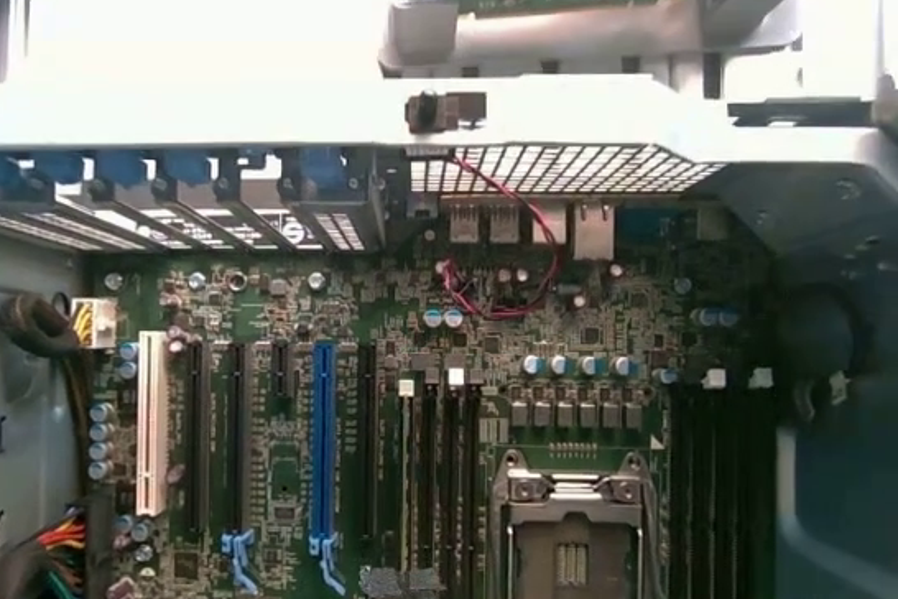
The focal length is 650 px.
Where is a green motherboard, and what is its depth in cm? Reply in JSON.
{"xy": [347, 413], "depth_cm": 30.9}
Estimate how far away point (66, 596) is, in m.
0.284
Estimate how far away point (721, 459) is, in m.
0.295
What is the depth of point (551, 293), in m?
0.304
